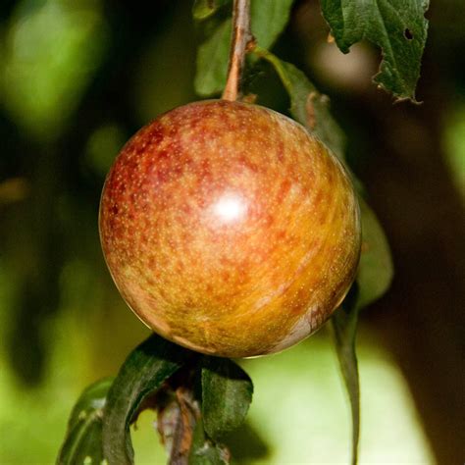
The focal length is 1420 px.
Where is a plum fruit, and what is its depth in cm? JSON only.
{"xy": [231, 228], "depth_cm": 25.8}
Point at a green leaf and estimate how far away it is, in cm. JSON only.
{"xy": [307, 103], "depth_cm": 33.1}
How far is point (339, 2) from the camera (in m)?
0.286
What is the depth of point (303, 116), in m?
0.330
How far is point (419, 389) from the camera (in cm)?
43.0
